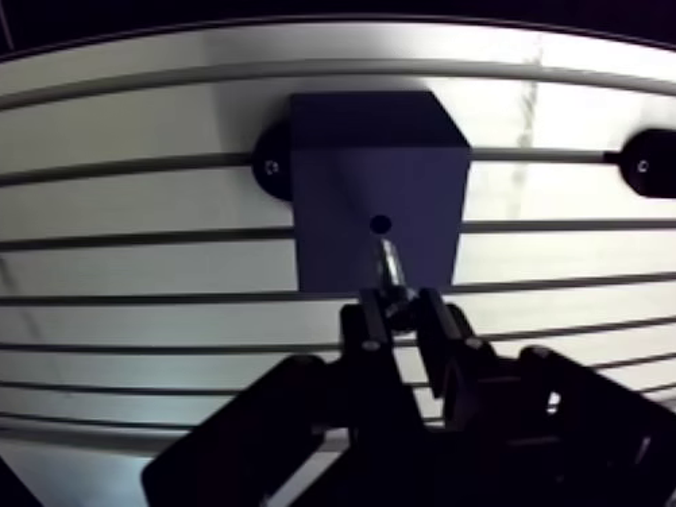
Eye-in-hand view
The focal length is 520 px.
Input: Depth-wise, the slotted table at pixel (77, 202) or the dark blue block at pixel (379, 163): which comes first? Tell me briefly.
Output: It looks like the dark blue block is nearer.
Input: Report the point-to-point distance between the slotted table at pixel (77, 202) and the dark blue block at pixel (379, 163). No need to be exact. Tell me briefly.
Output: Best guess: 19 cm.
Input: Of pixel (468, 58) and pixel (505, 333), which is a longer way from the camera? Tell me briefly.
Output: The farther one is pixel (505, 333).
